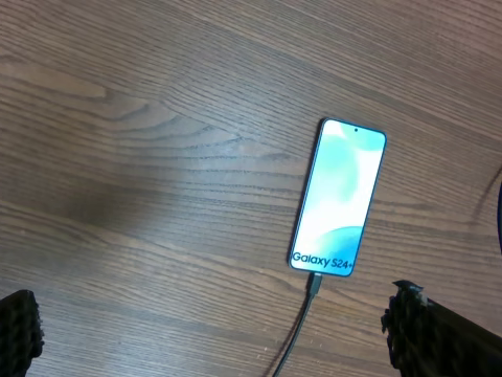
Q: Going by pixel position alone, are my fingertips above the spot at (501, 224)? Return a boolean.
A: False.
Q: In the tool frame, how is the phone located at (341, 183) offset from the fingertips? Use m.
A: Go 0.140m to the right, 0.074m down and 0.241m forward.
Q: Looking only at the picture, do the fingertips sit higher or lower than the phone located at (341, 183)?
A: In the picture, the fingertips appear lower than the phone located at (341, 183).
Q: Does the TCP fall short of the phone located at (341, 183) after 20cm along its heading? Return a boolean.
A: true
